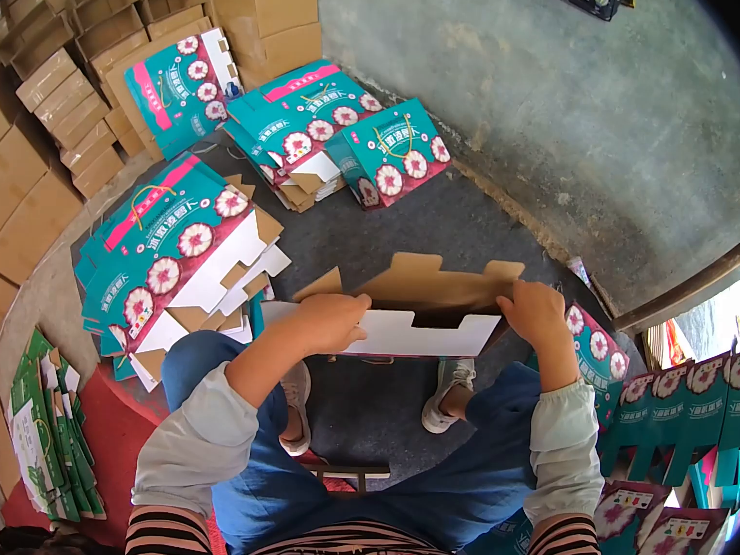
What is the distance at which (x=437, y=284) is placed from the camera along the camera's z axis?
16.17 inches

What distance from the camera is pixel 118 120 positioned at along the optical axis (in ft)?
2.456

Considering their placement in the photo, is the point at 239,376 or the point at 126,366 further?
the point at 126,366

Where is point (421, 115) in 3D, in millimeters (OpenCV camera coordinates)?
(176, -526, 861)

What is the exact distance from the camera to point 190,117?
0.921 m

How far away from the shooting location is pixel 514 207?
98.5 centimetres

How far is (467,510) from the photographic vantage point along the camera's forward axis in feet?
1.030

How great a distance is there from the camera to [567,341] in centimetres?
28.4

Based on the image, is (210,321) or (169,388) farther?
(210,321)

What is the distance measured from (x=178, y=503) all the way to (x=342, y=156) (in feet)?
2.916

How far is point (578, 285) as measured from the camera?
88.4cm

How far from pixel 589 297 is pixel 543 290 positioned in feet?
2.470

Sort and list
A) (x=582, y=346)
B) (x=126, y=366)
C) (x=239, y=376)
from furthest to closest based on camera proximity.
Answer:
(x=582, y=346)
(x=126, y=366)
(x=239, y=376)

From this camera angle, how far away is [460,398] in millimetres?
635

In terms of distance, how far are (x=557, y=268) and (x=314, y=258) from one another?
0.851 metres

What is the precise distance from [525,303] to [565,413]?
0.471 feet

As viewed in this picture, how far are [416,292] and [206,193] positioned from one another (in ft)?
1.946

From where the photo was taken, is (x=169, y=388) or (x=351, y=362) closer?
(x=169, y=388)

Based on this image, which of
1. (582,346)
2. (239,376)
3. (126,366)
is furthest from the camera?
(582,346)

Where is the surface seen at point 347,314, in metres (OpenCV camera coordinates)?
(-0.025, 0.041, 0.332)

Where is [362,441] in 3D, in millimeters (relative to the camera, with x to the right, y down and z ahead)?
(-12, 406, 661)

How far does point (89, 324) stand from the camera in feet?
1.729

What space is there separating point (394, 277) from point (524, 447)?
30.0 centimetres
